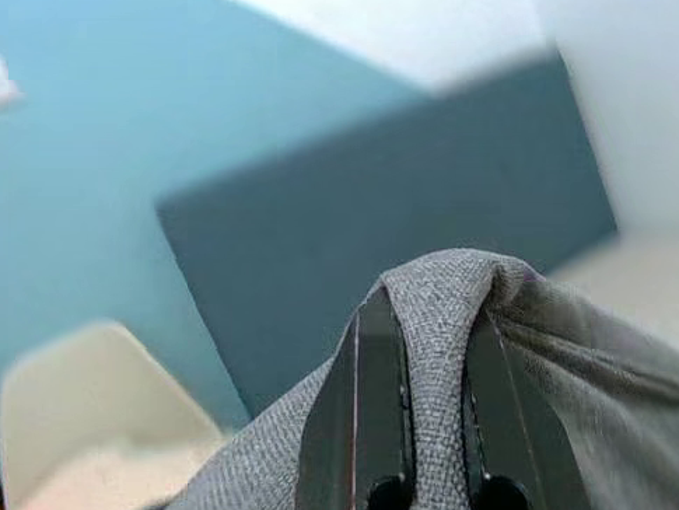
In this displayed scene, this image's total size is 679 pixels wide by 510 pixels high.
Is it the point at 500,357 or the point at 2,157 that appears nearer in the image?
the point at 500,357

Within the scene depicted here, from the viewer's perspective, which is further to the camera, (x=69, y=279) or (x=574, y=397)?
(x=69, y=279)

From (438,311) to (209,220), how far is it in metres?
0.885

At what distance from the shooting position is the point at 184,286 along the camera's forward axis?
1024 mm

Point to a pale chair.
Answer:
(73, 418)

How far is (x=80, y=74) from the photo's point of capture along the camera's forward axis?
0.949m

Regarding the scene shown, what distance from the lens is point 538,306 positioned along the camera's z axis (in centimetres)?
11.7

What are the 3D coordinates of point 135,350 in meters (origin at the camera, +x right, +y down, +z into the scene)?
(-0.344, 0.161, 0.994)

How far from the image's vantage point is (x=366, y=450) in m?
0.071

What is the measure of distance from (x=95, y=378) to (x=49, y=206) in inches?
11.53

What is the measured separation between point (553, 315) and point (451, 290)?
0.116 feet

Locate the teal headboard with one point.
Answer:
[382,251]

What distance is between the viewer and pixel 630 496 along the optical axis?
0.104 m

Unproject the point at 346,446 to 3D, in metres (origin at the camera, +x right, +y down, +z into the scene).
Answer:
(0.001, 0.024, 0.073)

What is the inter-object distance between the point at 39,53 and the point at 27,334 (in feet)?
1.495

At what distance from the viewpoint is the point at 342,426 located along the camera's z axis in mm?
75

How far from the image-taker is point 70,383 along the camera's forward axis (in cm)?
96.6

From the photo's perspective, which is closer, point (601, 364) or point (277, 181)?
point (601, 364)

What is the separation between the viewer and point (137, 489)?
73.0cm
